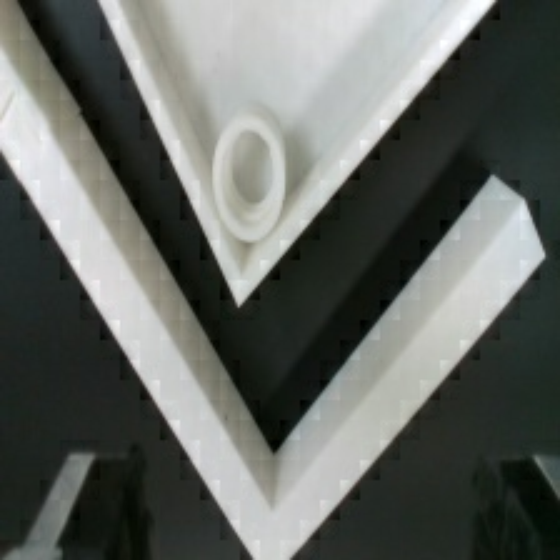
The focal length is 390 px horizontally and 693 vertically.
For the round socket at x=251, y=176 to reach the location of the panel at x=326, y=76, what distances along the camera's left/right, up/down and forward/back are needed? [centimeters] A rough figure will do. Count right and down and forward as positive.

(4, -3, -1)

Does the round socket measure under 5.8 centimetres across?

yes

